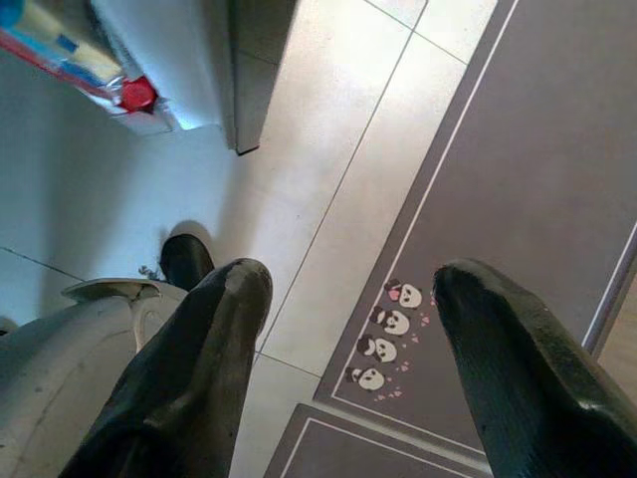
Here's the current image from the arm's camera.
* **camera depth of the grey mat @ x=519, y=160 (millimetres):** 691
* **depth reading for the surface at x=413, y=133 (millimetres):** 668
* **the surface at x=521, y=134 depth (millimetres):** 687
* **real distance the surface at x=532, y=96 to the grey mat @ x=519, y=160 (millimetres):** 112
